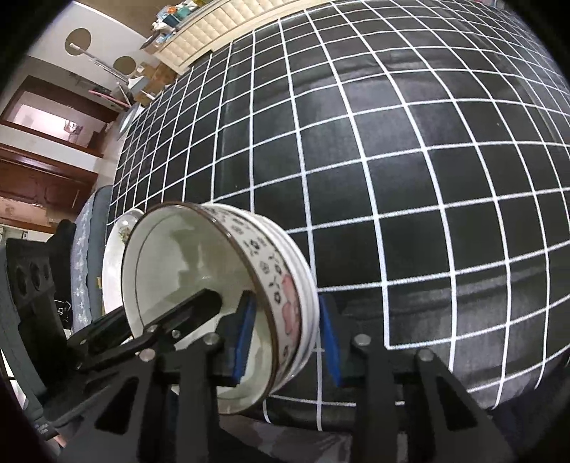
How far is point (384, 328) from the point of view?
13.6 cm

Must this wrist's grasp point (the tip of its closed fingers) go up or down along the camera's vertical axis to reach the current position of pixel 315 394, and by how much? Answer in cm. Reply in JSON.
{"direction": "down", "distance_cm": 8.9}

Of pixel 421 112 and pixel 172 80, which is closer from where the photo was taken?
pixel 421 112

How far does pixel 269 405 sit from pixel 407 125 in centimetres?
27.8

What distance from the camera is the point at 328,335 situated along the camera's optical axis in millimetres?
84

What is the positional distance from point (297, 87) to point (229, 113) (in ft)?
0.307

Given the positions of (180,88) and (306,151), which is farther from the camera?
(180,88)

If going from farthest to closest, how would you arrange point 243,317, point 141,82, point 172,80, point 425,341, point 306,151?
1. point 172,80
2. point 141,82
3. point 306,151
4. point 425,341
5. point 243,317

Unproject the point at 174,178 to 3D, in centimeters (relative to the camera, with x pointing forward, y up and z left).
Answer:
(26.7, 8.7, 15.5)

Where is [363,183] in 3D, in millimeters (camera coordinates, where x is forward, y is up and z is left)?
(157, 45, -60)

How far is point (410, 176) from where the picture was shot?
5.54 inches

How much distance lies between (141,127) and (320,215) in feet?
1.626

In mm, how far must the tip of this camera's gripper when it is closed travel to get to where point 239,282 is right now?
35

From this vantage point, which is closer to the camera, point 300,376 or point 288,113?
point 300,376

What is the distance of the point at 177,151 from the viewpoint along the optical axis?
275 millimetres

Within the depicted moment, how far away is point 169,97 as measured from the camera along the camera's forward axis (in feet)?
1.119

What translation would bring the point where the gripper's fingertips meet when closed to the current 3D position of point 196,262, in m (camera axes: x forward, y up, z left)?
(0.010, 0.022, 0.062)

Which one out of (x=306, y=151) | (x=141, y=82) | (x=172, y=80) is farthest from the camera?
(x=172, y=80)

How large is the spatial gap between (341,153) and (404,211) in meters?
0.071

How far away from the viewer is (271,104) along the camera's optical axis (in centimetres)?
20.9

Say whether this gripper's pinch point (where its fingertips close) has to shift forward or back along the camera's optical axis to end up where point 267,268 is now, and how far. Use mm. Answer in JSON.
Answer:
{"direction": "back", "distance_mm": 42}

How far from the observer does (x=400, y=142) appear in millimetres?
146

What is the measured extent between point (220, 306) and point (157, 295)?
45 mm

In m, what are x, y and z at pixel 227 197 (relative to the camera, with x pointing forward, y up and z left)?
(0.214, 0.046, 0.059)

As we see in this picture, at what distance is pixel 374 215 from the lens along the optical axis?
0.151 metres

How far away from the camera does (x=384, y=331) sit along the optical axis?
0.135 metres

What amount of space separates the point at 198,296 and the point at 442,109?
0.807ft
